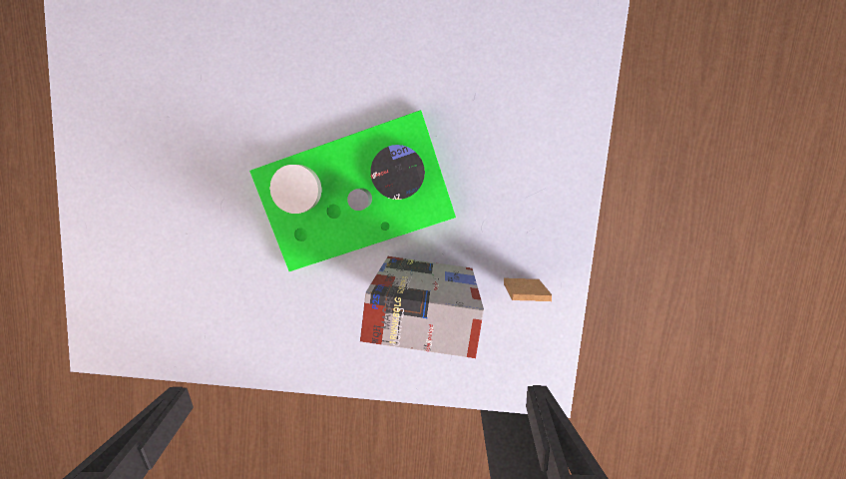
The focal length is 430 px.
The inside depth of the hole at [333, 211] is 4 millimeters.
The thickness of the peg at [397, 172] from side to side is 48 millimeters.
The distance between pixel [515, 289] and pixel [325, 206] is 187 millimeters.
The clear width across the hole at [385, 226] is 8 millimeters.
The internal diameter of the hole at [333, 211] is 13 millimeters.
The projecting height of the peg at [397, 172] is 10 millimeters.
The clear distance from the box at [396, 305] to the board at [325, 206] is 16 millimeters.
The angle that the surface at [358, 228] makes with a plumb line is 90 deg.
